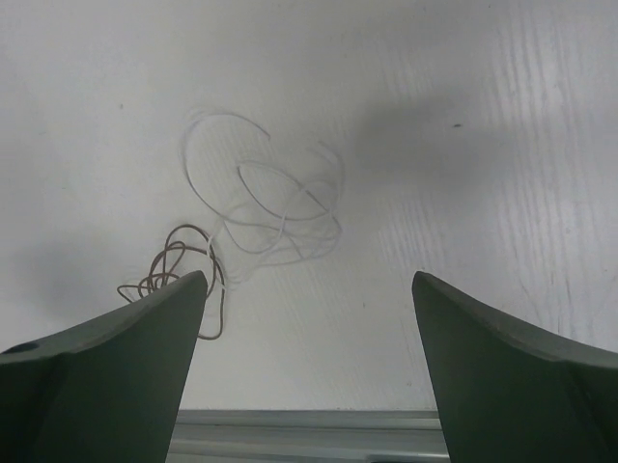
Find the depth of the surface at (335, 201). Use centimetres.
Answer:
I'd estimate 23.1 centimetres.
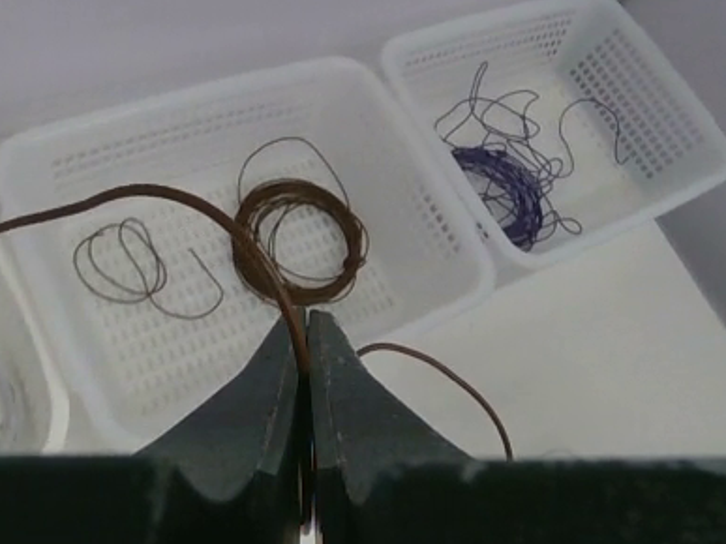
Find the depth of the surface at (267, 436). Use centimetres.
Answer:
I'd estimate 8.4 centimetres.
